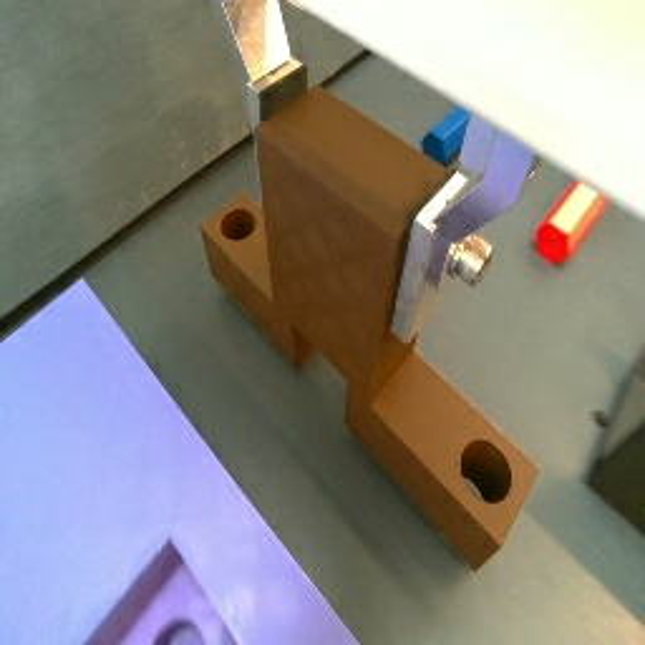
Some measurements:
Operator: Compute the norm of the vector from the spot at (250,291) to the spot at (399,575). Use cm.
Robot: ~13.2 cm
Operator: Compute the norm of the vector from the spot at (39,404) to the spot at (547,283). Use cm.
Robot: ~26.9 cm
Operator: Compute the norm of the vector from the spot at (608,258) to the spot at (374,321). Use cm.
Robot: ~20.1 cm
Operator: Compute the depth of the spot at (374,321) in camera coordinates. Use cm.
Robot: ~14.6 cm
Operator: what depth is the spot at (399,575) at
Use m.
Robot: ~0.168 m
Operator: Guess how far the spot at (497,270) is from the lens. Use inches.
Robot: ~9.8 in
